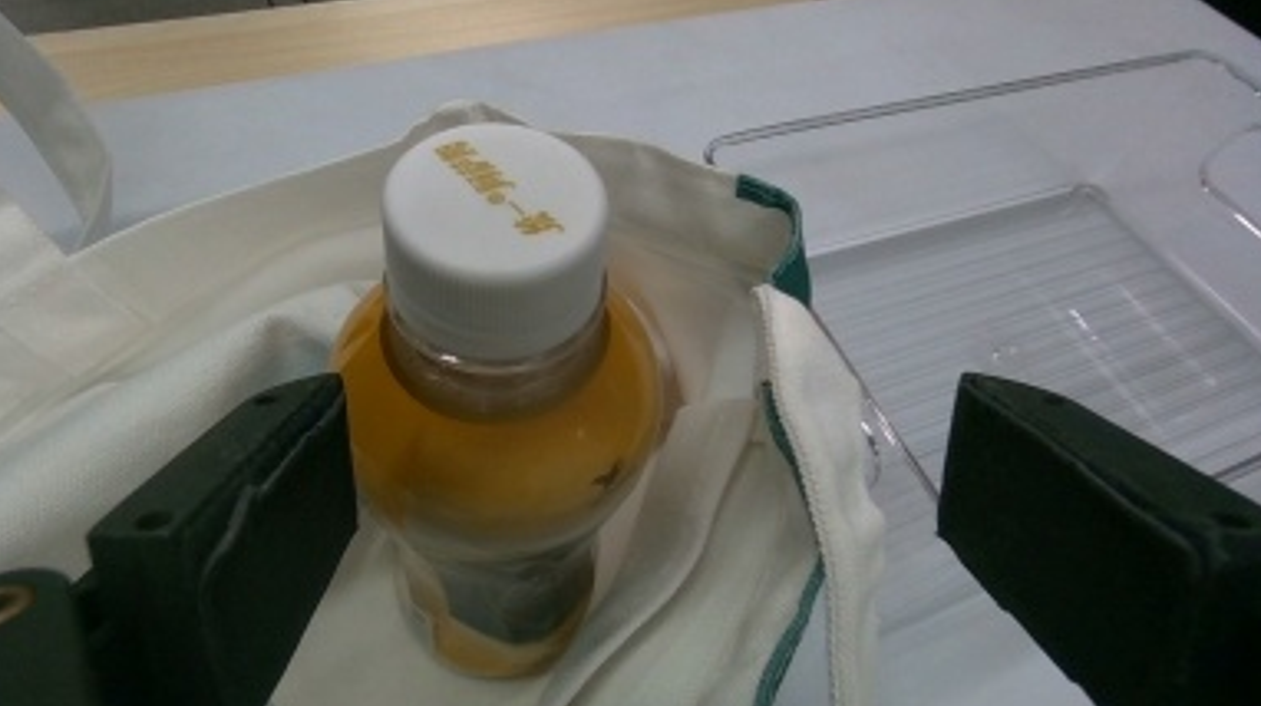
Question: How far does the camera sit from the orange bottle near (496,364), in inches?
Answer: 3.9 in

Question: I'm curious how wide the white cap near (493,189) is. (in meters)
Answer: 0.027 m

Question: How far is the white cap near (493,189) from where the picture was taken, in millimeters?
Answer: 92 mm

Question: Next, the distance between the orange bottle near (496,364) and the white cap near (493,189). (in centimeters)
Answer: 2.3 cm

